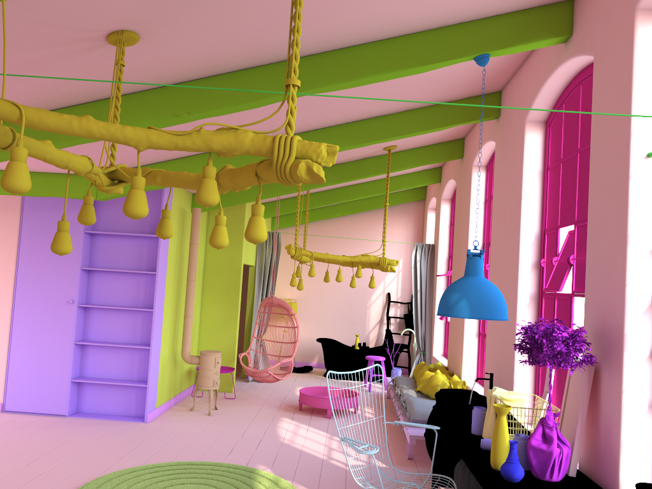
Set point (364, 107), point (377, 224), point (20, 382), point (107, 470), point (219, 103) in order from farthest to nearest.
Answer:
point (377, 224)
point (20, 382)
point (364, 107)
point (107, 470)
point (219, 103)

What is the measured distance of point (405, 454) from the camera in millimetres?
6402

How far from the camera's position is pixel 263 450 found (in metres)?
6.21

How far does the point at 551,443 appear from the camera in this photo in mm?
3292

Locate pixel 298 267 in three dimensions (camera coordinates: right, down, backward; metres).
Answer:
(-0.42, 0.26, -8.74)

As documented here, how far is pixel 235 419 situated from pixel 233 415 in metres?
0.24

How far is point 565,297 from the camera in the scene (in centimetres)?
461

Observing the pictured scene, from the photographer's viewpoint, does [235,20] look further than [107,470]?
No

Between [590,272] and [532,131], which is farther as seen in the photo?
[532,131]

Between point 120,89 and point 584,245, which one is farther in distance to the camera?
point 584,245

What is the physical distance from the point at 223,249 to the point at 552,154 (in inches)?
224

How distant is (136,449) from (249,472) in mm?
1400

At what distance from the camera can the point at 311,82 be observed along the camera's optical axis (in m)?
4.29

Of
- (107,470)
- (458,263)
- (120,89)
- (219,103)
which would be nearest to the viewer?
(120,89)

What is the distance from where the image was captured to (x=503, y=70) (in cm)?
560

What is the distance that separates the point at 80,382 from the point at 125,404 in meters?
0.66

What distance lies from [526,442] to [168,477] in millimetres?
3185

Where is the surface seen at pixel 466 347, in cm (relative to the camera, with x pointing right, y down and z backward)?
(187, 128, -751)

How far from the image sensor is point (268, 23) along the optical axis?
3689mm

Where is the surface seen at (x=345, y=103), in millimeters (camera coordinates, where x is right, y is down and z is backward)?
(193, -1469, -5620)

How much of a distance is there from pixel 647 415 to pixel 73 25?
3932 millimetres

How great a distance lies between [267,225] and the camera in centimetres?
1182

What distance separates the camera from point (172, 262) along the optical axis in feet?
25.2
